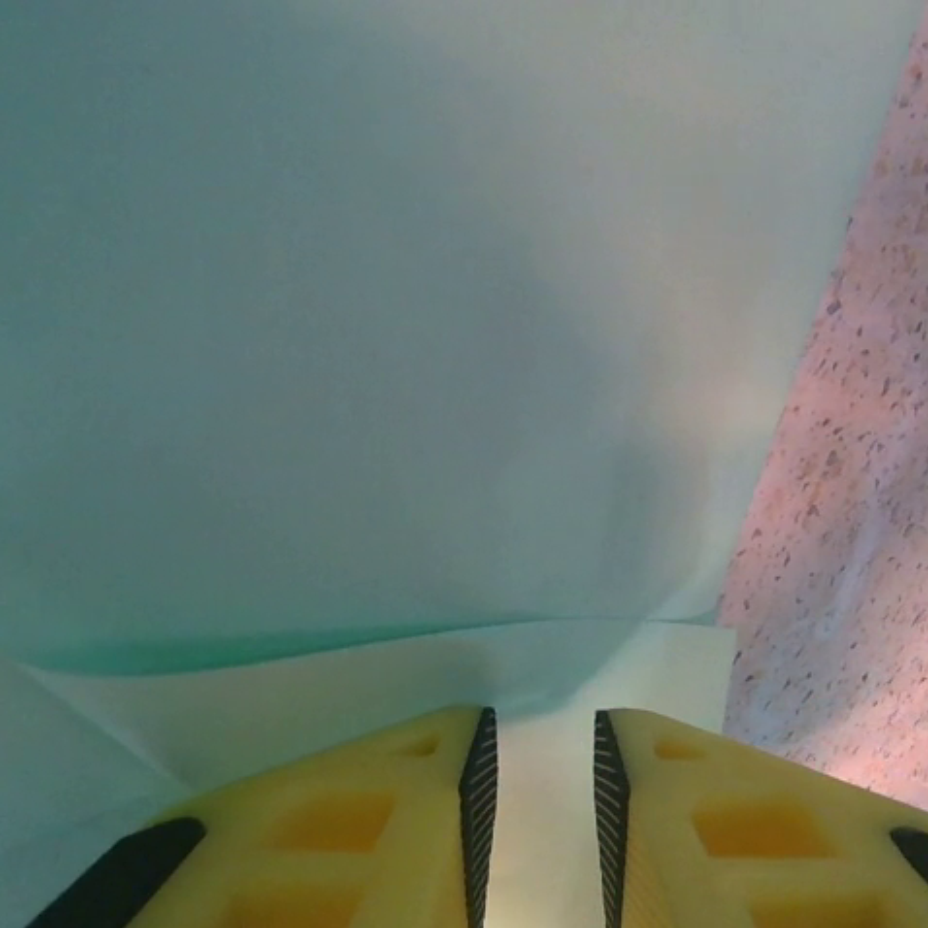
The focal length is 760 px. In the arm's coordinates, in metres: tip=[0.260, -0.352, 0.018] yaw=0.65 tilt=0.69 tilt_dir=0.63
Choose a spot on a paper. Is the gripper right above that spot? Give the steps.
Paper: pixel (41, 787)
Spot straight below the gripper: (508, 706)
Error right in the image ≈ -0.048 m
Error up in the image ≈ 0.021 m, after correcting for the viewing angle (in raw pixels, the point is below the landing spot)
Image right, in the arm's axes = (cos(yaw), sin(yaw)) = (cos(0.65), sin(0.65)) = (0.796, 0.605)
Image up, in the arm's axes = (-sin(yaw), cos(yaw)) = (-0.605, 0.796)
Move = error right × image right + error up × image up = -0.048 × (0.796, 0.605) + 0.021 × (-0.605, 0.796) = (-0.051, -0.012) m
New position = tip + move = (0.260, -0.352) + (-0.051, -0.012) = (0.209, -0.364) m
Distance to move = √((-0.051)² + (-0.012)²) = 0.052 m
Lined up (within 0.02 m)? 0.052 ≥ 0.02, so no
